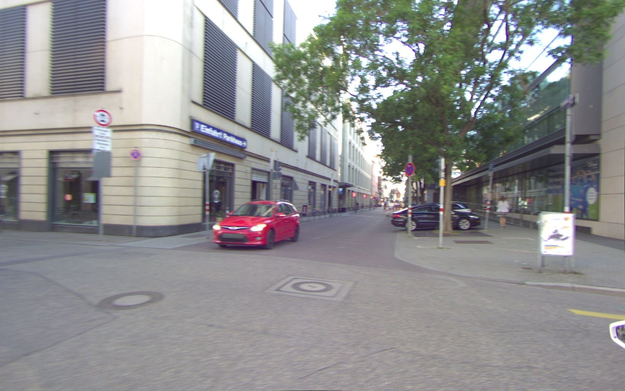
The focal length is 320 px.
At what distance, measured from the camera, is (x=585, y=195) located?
47.8 ft

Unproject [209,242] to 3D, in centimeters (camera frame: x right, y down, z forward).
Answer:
(-359, 145, 1092)

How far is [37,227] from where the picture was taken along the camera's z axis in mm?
14144

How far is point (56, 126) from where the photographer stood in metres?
13.9

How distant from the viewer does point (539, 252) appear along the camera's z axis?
7.46 metres

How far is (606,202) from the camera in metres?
13.1

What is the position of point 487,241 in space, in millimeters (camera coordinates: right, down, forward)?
(6039, 1454, 11215)

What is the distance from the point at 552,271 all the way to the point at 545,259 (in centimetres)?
109

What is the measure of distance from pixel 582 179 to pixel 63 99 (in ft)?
76.9

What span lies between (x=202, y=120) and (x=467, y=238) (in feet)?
41.0

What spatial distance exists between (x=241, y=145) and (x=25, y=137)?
9.62 metres

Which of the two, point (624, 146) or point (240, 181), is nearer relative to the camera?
point (624, 146)

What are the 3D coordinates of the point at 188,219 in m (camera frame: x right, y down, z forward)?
(-5.58, 0.92, 14.21)

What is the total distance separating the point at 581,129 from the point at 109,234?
66.4 ft

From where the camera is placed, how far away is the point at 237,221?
948 cm

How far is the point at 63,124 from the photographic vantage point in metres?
13.7

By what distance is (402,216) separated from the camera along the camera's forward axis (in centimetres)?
1792

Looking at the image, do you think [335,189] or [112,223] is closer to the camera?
[112,223]

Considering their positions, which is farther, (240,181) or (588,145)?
(240,181)

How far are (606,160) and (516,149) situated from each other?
7.34 m

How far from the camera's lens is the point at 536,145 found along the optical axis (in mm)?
17655

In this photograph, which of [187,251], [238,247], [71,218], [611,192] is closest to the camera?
[187,251]

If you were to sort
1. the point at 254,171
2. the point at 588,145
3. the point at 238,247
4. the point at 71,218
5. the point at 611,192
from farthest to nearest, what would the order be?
the point at 254,171 → the point at 71,218 → the point at 588,145 → the point at 611,192 → the point at 238,247
